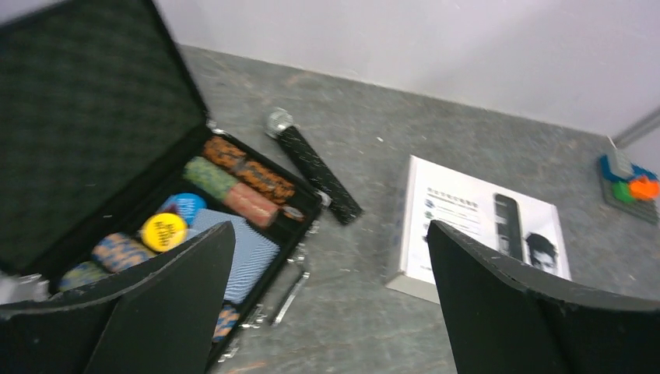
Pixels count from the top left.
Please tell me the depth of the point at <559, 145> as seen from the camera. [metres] 0.777 m.
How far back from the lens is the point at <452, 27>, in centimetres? 61.5 cm.
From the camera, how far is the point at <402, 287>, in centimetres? 48.0 cm.
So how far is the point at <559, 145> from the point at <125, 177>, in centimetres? 86.6 cm.
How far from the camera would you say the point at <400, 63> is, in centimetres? 68.1 cm.
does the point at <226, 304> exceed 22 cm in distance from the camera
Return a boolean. True
